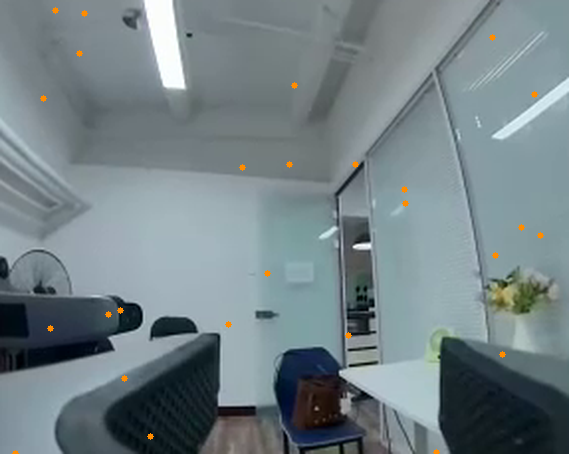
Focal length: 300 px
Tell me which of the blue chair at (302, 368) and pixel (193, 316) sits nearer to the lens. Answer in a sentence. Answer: The blue chair at (302, 368) is nearer the lens.
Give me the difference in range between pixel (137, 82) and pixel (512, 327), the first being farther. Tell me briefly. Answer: By about 187 centimetres.
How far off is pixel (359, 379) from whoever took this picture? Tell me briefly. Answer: Roughly 105 centimetres from the viewpoint.
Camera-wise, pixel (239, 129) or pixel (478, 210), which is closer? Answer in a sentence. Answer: Pretty sure it's pixel (478, 210).
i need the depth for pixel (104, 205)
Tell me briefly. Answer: Somewhere near 286 centimetres.
